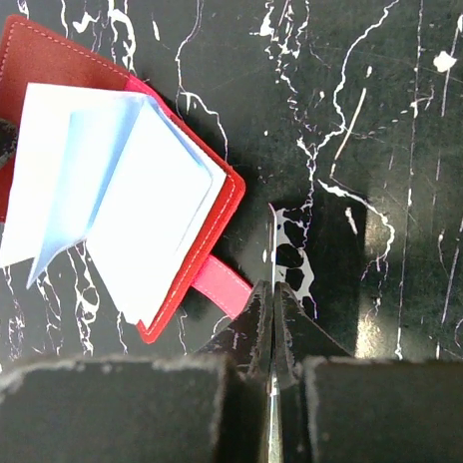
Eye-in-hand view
Work out how far left or right the card holder at (34, 55) is from the claw. Roughly is fine. Estimate: 12cm to the left.
So how far away from us is the card holder at (34, 55) in this picture? Roughly is fine. 19cm.
